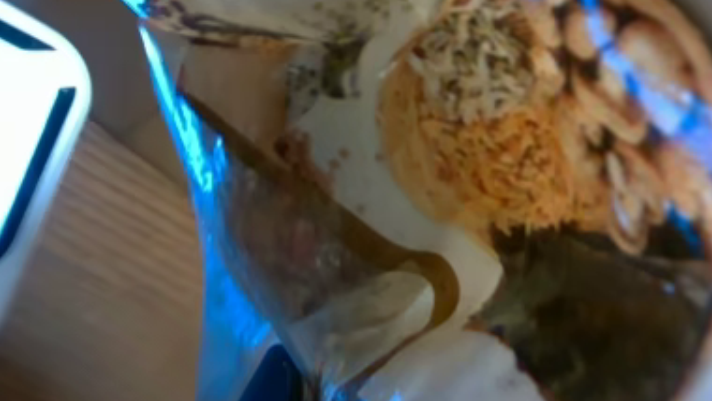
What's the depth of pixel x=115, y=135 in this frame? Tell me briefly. The picture puts pixel x=115, y=135 at a depth of 32.2 centimeters.
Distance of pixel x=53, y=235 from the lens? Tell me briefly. The picture puts pixel x=53, y=235 at a depth of 28.0 centimeters.
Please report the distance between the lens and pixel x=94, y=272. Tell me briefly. Pixel x=94, y=272 is at a depth of 29.1 centimeters.
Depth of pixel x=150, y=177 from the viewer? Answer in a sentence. Seen from the camera, pixel x=150, y=177 lies at a depth of 33.3 centimeters.
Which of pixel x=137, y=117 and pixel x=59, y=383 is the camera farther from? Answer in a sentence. Between pixel x=137, y=117 and pixel x=59, y=383, the object deeper in the scene is pixel x=137, y=117.
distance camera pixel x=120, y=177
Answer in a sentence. The distance from the camera to pixel x=120, y=177 comes out to 31.8 centimeters.
